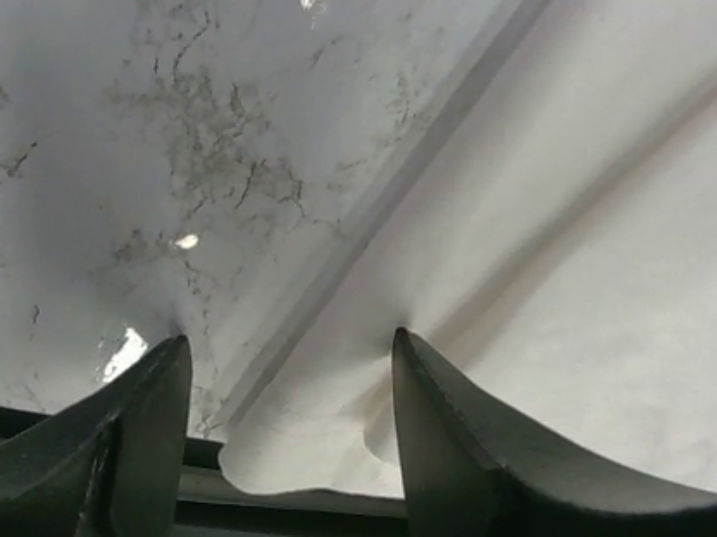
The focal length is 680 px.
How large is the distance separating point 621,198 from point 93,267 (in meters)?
0.118

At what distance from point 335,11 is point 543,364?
0.379 ft

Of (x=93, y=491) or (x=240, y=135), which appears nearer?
(x=93, y=491)

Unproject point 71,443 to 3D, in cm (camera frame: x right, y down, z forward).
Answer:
(-3.7, 2.3, 8.4)

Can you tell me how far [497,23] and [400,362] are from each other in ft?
0.219

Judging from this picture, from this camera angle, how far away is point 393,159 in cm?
13.6

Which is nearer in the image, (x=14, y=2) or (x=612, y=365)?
(x=14, y=2)

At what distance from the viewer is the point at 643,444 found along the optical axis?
9.14 inches

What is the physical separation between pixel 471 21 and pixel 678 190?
0.241 ft

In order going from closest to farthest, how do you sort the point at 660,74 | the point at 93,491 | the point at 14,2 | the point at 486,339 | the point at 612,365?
the point at 93,491
the point at 14,2
the point at 660,74
the point at 486,339
the point at 612,365

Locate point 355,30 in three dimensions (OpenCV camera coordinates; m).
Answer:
(-0.001, -0.042, 0.118)

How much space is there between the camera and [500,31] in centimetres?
12.7

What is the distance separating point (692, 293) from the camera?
190mm

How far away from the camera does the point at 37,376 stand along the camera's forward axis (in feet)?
0.458

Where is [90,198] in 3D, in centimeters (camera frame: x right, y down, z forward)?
(-4.9, -1.3, 12.0)

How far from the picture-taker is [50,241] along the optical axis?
0.123 metres

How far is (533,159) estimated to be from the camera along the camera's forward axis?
0.147 meters

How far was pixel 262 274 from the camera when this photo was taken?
0.468 ft

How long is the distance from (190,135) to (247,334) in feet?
0.166

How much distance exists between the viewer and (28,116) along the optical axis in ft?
0.356

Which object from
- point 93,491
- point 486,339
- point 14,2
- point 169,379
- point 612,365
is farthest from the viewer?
point 612,365

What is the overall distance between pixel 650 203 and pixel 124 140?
121 millimetres

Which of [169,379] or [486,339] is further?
[486,339]
